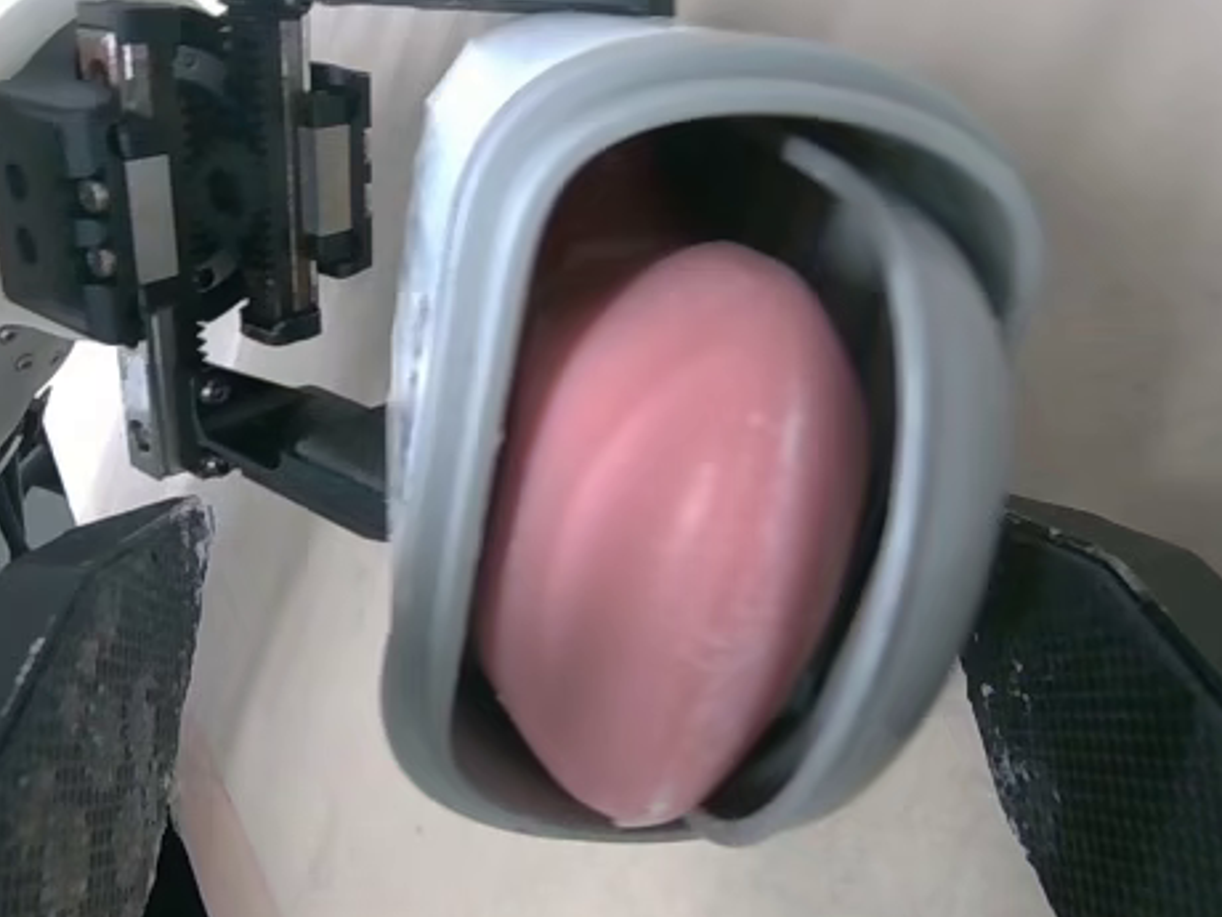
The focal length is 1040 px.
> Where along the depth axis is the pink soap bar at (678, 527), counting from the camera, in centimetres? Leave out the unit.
6.2
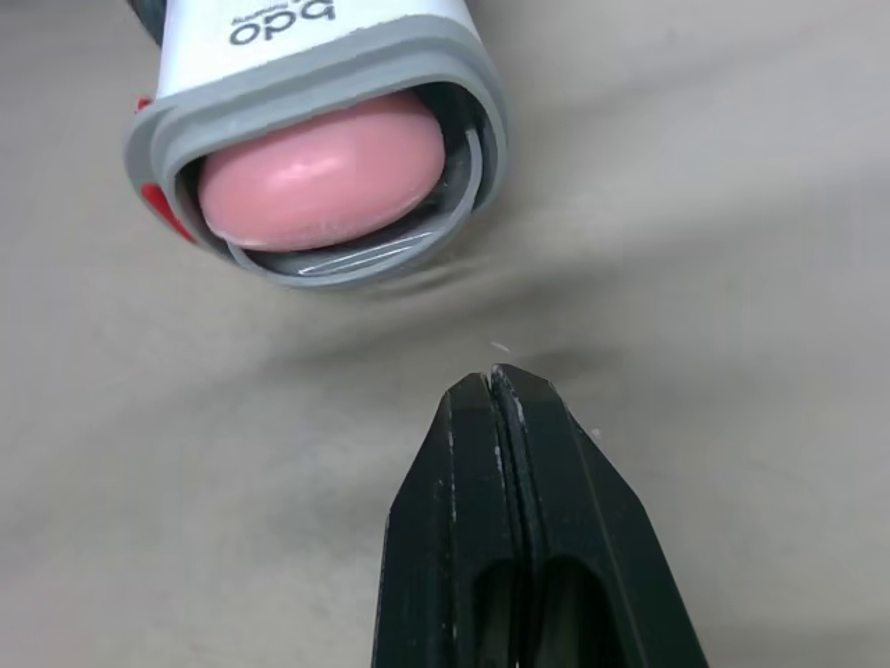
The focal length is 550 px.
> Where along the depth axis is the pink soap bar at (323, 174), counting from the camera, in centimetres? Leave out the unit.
9.8
